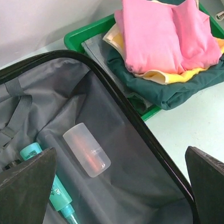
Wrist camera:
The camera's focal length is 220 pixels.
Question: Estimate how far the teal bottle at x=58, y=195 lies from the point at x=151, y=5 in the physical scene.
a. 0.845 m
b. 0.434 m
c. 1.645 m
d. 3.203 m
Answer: b.

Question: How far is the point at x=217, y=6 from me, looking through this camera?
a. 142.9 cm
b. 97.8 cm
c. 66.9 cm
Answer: c.

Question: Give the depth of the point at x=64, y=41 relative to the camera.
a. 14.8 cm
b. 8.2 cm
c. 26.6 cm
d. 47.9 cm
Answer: d.

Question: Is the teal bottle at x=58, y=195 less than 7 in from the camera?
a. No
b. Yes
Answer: a.

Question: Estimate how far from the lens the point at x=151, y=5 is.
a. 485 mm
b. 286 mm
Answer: a.

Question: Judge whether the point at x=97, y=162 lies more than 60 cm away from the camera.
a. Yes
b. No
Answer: b.

